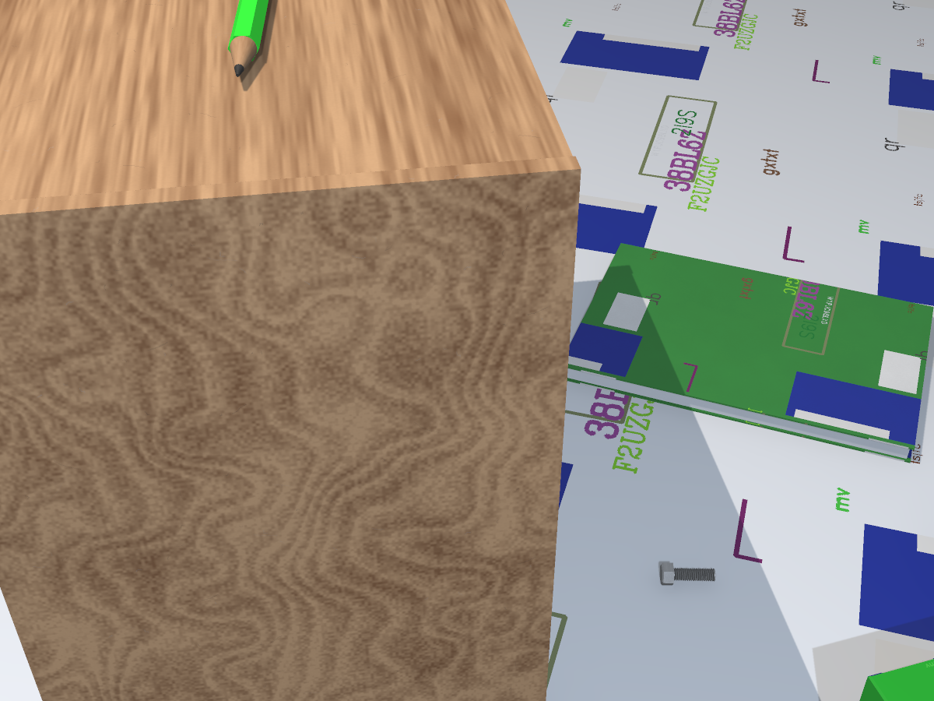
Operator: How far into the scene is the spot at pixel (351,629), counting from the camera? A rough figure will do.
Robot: roughly 42 centimetres
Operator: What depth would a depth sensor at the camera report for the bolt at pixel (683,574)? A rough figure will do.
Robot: roughly 55 centimetres
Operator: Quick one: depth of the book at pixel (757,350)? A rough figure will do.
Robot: roughly 67 centimetres
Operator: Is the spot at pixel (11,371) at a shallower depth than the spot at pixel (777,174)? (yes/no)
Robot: yes
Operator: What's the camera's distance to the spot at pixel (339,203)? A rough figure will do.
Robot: roughly 31 centimetres
